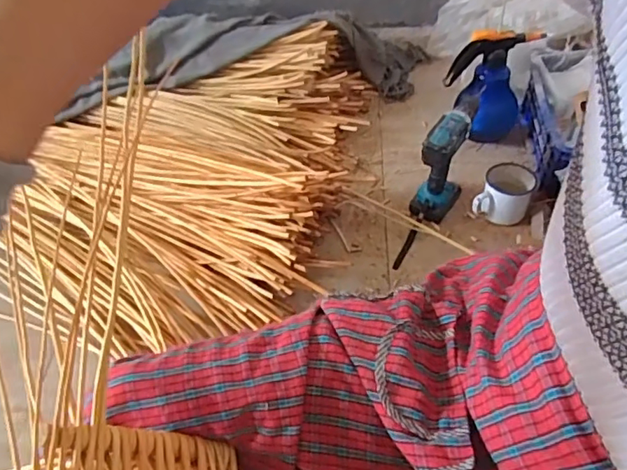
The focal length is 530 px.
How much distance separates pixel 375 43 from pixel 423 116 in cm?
23.9

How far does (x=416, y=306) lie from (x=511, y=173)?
0.666 metres

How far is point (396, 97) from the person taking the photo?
1.353 meters

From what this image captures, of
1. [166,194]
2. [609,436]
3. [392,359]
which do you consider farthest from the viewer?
[166,194]

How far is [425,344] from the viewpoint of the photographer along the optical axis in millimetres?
483

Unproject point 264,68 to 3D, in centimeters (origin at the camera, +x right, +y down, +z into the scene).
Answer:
(-11.6, -39.5, 127.1)

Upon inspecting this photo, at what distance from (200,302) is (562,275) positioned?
0.790 meters

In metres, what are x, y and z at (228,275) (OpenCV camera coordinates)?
(-0.154, 0.074, 0.968)

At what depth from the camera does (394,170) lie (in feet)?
3.926

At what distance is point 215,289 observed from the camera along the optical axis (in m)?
0.973

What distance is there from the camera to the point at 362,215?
1115 mm

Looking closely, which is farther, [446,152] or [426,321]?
[446,152]

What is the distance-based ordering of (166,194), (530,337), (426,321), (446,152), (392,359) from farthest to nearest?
1. (166,194)
2. (446,152)
3. (426,321)
4. (392,359)
5. (530,337)

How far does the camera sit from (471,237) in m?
1.052

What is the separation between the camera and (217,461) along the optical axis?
1.512 feet

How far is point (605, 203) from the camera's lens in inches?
9.12

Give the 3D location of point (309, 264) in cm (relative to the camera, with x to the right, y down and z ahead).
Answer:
(-0.7, 5.5, 98.8)

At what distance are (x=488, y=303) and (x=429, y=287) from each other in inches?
3.39

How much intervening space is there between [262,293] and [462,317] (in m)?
0.510

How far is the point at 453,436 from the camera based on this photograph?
0.412 metres

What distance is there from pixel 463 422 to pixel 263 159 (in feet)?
2.696

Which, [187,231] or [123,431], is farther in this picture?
[187,231]
